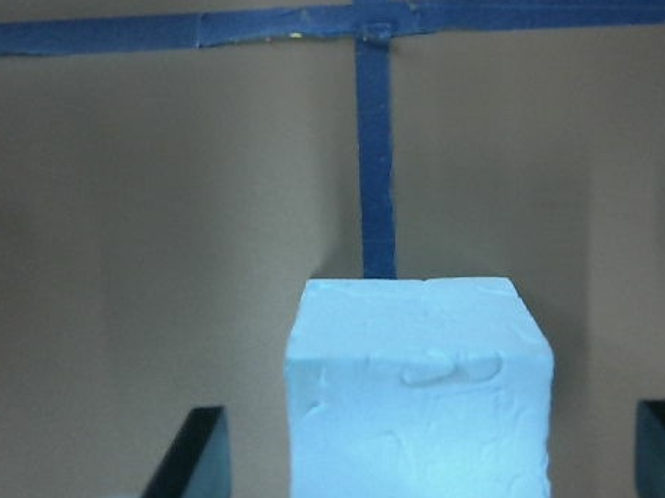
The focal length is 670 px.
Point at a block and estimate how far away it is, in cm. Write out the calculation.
Location: (419, 381)
Edges: (287, 400), (548, 400)
Size in pixels = 548 − 287 = 261 px
True size ≈ 5.7 cm
Depth = focal length × true size ÷ size in pixels = 670 × 5.7 ÷ 261 = 14.6 cm
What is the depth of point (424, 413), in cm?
14.6
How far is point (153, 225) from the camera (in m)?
0.20
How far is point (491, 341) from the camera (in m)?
0.15
